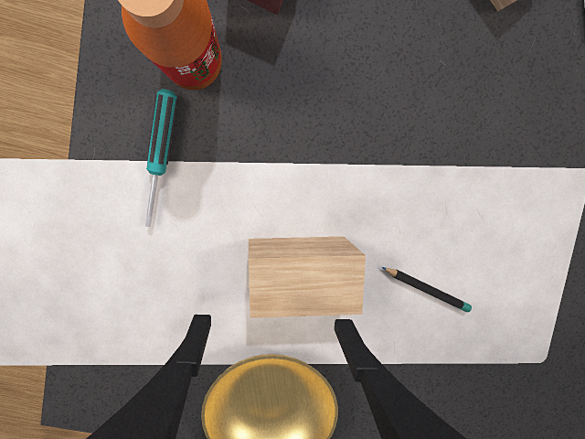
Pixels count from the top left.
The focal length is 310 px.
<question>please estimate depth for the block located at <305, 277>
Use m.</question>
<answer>About 0.239 metres</answer>
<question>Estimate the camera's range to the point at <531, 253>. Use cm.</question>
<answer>About 32.6 centimetres</answer>
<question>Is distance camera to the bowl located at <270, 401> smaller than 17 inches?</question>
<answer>Yes</answer>
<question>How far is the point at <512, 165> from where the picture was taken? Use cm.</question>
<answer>About 30.4 centimetres</answer>
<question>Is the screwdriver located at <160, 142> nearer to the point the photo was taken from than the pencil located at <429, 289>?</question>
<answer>Yes</answer>
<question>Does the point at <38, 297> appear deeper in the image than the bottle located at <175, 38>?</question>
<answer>Yes</answer>
